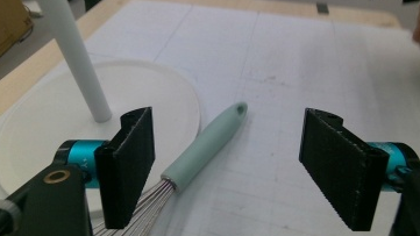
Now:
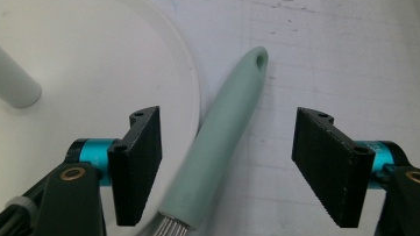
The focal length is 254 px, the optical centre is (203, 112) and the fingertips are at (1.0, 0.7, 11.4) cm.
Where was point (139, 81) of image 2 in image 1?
[164, 116]
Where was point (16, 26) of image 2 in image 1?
[106, 84]
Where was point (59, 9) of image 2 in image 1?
[129, 77]
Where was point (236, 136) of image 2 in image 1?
[218, 149]
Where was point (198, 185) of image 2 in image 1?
[186, 164]
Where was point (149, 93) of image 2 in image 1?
[169, 122]
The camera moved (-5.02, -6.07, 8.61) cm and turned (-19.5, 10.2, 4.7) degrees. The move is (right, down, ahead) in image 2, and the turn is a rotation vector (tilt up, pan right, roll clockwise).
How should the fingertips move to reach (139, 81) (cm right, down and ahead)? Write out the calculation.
In image 1: (164, 116)
Lens distortion: small
Without the rotation = (164, 116) rotated by (19.5, -10.2, -4.7) degrees = (109, 30)
Shift in y = 30 - 81 = -51 px
Pixels from centre = 30 - 112 = -82 px
Depth = (focal length * move down - pixels from centre * move ahead) / shift = (254 * (-6.07) - (-82) * 8.61) / (-51) = (-1541.78 - (-706.02)) / (-51) = -835.76 / (-51) = 16.4 cm
Right of the camera = (x - centre x) * depth / focal length = (139 - 203) * 16.4 / 254 = -4.1 cm
Down from the camera = (y - centre y) * depth / focal length = (81 - 112) * 16.4 / 254 = -2.0 cm
Offset = (right, down, depth) - fingertips = (-4.1, -2.0, 16.4) - (1.0, 0.7, 11.4) = (-5.1, -2.7, 5.0) cm
Would closing now pinch that exact spot? no
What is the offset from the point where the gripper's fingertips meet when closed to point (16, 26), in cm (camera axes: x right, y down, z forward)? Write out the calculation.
In image 1: (106, 84)
Lens distortion: small
Without the rotation = (106, 84) rotated by (19.5, -10.2, -4.7) degrees = (29, -6)
Shift in y = -6 - 26 = -32 px
Pixels from centre = -6 - 112 = -118 px
Depth = (focal length * move down - pixels from centre * move ahead) / shift = (254 * (-6.07) - (-118) * 8.61) / (-32) = (-1541.78 - (-1015.98)) / (-32) = -525.8 / (-32) = 16.4 cm
Right of the camera ~ -12.2 cm
Down from the camera ~ -5.7 cm
Offset = (right, down, depth) - fingertips = (-12.2, -5.7, 16.4) - (1.0, 0.7, 11.4) = (-13.2, -6.4, 5.0) cm
Would closing now pinch that exact spot? no
